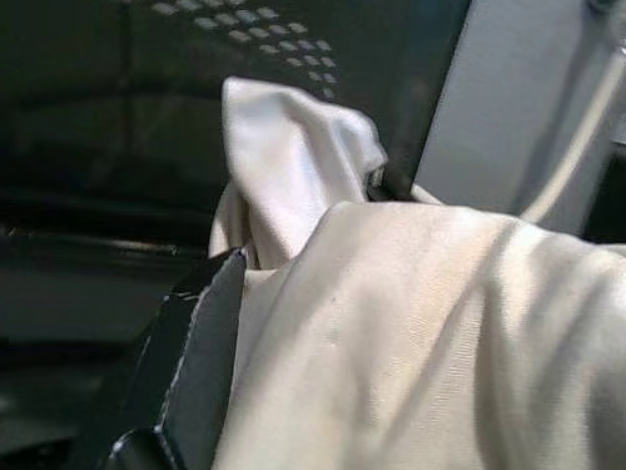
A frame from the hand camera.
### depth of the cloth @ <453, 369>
0.08 m

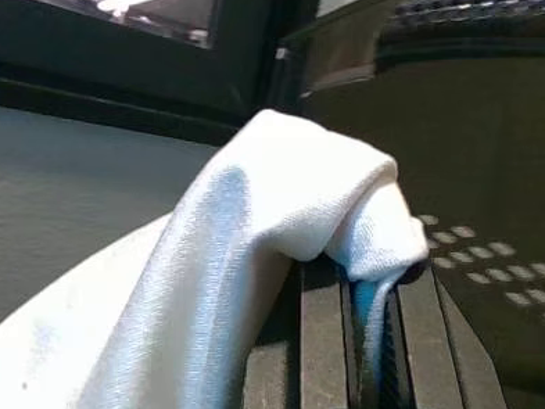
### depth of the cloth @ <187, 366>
0.08 m

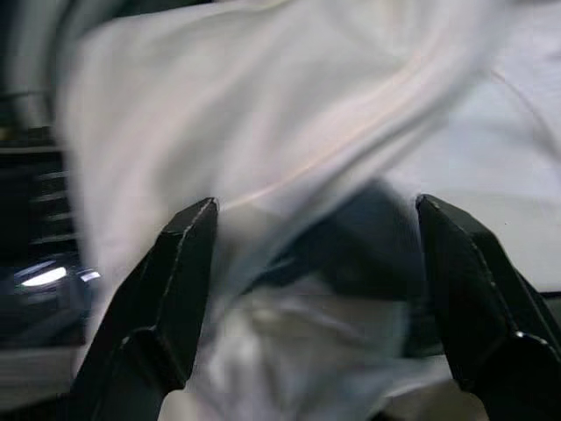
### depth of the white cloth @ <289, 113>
0.11 m

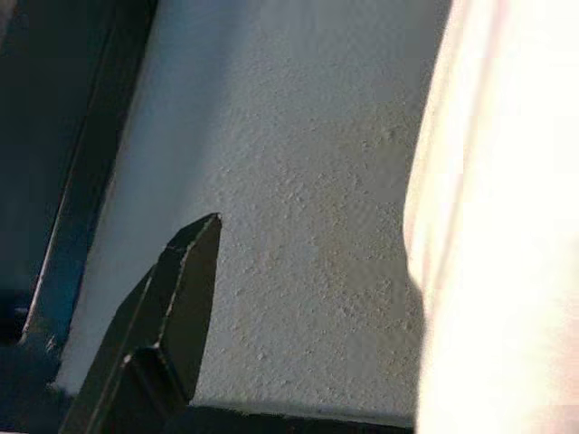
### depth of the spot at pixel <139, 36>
0.27 m

